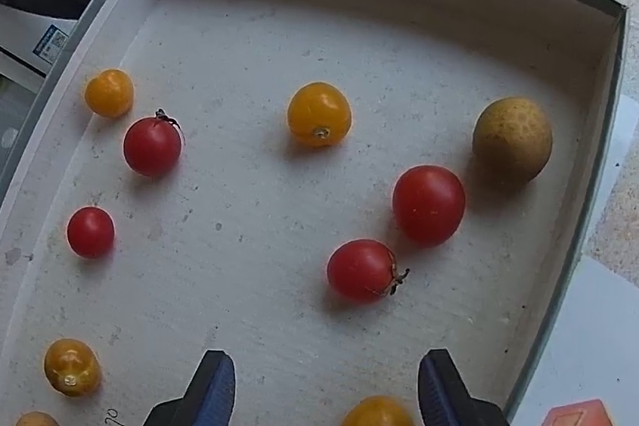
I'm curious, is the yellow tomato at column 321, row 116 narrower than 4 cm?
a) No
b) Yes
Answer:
b
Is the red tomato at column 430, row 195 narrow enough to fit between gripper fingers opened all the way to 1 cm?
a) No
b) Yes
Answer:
a
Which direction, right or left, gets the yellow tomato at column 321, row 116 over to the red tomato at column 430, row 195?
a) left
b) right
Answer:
b
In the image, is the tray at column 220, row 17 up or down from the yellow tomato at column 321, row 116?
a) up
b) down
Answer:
a
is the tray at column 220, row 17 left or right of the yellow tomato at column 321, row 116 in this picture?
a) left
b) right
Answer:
a
